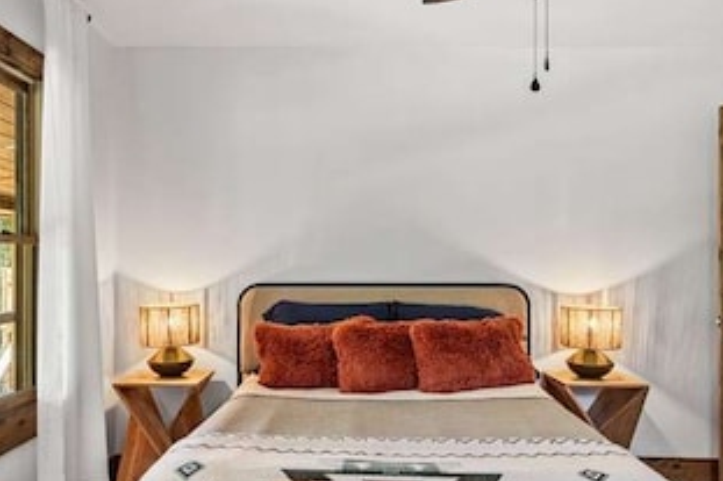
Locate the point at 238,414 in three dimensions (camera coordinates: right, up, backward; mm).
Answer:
(-488, -694, -2674)

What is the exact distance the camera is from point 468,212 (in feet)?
13.5

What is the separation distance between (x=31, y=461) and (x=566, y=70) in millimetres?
3514

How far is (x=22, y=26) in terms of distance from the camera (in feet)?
9.94

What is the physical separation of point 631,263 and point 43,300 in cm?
317

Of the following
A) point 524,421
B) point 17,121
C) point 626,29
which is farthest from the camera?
point 626,29

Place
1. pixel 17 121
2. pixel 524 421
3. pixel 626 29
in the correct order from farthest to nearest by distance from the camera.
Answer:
1. pixel 626 29
2. pixel 17 121
3. pixel 524 421

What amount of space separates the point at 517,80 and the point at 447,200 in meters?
0.82

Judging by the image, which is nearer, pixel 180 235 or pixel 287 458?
pixel 287 458

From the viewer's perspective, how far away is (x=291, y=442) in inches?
89.0

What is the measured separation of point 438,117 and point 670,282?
5.50 ft

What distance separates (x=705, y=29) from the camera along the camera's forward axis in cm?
385

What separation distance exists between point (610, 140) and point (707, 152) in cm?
56

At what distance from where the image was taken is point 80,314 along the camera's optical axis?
3040mm

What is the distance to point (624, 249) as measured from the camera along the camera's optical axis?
408 cm

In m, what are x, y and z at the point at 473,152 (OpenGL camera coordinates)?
(0.66, 0.51, -4.14)

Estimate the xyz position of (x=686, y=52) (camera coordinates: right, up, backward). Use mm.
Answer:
(1898, 1089, -4131)

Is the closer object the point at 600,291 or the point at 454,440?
the point at 454,440

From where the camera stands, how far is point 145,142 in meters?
4.15

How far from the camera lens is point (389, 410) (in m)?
2.79

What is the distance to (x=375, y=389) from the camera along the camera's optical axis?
10.3 feet

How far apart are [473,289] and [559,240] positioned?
1.97 feet
